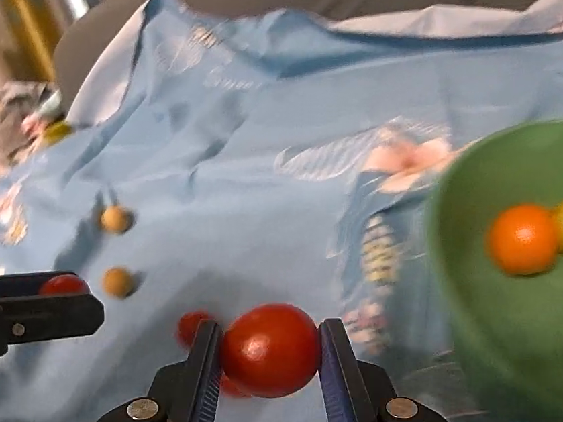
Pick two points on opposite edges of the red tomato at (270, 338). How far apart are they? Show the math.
Actual size: about 2.7 cm
Opposite edges: (270, 304), (270, 398)
Size in the image = 398 - 304 = 94 px
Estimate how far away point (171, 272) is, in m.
0.33
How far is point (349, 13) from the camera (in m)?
0.53
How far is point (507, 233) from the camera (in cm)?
21.1
